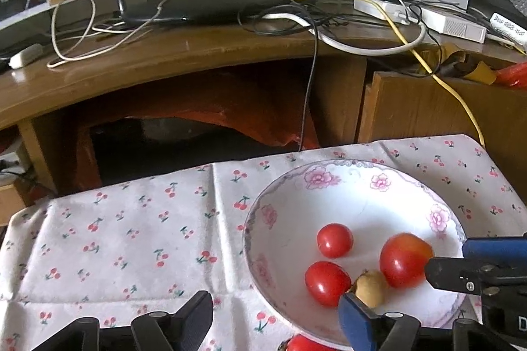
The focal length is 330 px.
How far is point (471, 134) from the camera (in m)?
0.387
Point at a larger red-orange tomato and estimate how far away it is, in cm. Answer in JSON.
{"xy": [406, 260], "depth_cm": 22.4}
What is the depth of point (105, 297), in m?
0.244
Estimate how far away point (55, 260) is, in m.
0.264
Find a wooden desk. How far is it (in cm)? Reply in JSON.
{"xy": [191, 55], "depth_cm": 28.4}
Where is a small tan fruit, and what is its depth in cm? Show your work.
Location: (371, 284)
Edge pixels: (358, 276), (384, 300)
Span in pixels = sqrt((384 - 358)**2 + (300 - 276)**2) = 35 px
True span ~ 2.5 cm
Depth = focal length * true span / span in pixels = 330 * 2.5 / 35 = 23.6 cm
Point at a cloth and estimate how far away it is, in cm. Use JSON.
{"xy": [125, 244], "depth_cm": 28.1}
